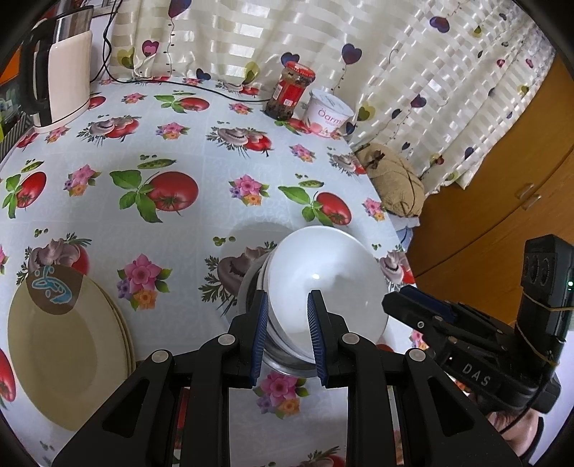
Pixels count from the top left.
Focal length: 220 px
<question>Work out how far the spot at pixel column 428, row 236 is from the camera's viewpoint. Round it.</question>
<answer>From the lens, the spot at pixel column 428, row 236 is about 90 cm away.</answer>
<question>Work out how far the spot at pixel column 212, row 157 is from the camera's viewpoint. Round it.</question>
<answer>From the lens, the spot at pixel column 212, row 157 is about 30 cm away.</answer>
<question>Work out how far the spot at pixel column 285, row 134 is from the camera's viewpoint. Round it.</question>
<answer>From the lens, the spot at pixel column 285, row 134 is about 42 cm away.</answer>
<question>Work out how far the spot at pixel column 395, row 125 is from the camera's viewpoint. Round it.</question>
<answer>From the lens, the spot at pixel column 395, row 125 is about 66 cm away.</answer>
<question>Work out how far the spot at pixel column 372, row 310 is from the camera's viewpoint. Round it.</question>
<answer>From the lens, the spot at pixel column 372, row 310 is about 17 cm away.</answer>
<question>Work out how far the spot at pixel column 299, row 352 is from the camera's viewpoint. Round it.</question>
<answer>From the lens, the spot at pixel column 299, row 352 is about 13 cm away.</answer>
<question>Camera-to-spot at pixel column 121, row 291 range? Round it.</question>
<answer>The spot at pixel column 121, row 291 lies at roughly 16 cm from the camera.</answer>
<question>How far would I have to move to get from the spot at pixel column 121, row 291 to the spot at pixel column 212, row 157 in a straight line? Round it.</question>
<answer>The spot at pixel column 121, row 291 and the spot at pixel column 212, row 157 sit about 22 cm from each other.</answer>
